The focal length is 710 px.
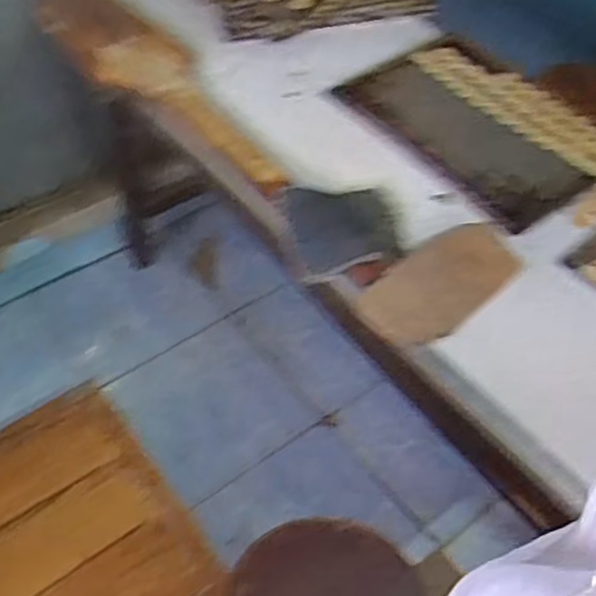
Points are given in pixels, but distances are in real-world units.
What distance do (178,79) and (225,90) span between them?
9.0 centimetres

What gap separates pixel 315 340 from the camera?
1908 mm

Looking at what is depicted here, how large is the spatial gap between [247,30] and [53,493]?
1015mm

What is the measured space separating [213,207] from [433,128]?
0.88 m

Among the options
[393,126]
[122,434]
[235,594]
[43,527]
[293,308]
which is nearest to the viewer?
[235,594]

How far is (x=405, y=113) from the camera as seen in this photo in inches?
51.86

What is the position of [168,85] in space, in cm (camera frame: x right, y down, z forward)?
(-23.3, -38.4, 129.7)

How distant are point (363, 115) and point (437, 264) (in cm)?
41.0

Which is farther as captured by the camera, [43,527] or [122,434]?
[122,434]

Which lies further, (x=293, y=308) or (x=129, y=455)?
(x=293, y=308)

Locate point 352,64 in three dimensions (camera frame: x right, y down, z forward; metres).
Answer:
(0.117, -0.497, 1.525)

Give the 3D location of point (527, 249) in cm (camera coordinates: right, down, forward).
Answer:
(34.9, -7.4, 108.0)

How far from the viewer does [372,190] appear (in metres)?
1.16

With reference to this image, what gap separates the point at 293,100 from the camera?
1338mm

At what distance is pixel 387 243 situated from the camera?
3.422 feet

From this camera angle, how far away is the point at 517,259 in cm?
105.7

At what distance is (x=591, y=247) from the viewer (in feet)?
3.55

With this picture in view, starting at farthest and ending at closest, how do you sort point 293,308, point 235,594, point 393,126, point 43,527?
point 293,308 > point 43,527 > point 393,126 > point 235,594

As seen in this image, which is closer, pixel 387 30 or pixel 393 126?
pixel 393 126

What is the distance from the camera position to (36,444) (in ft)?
4.98

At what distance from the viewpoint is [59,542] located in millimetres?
1462

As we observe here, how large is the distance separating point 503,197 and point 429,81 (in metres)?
0.33

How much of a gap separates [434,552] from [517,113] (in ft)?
3.07
